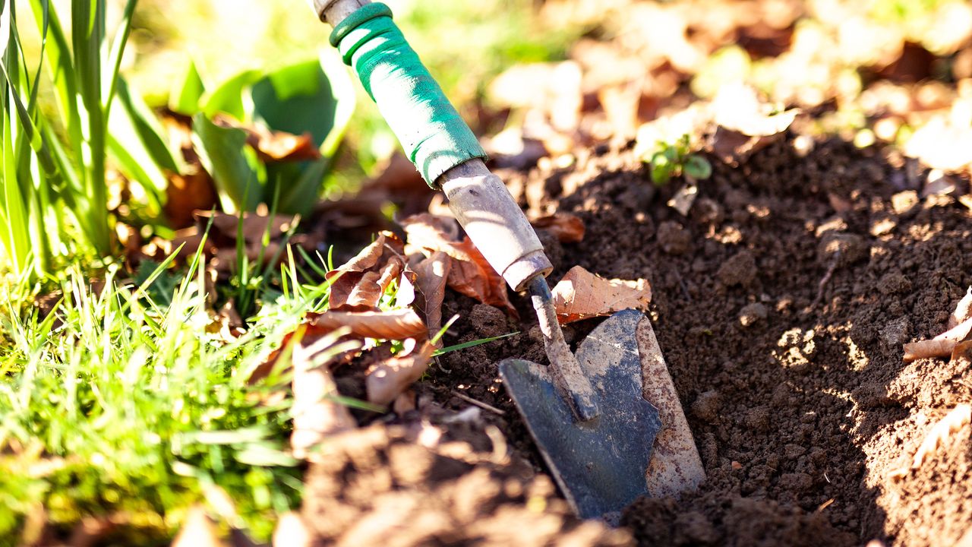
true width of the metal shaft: 1.1 cm
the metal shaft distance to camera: 52.5 cm
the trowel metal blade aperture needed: 9.3 cm
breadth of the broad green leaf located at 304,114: 6.6 cm
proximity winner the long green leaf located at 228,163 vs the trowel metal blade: the trowel metal blade
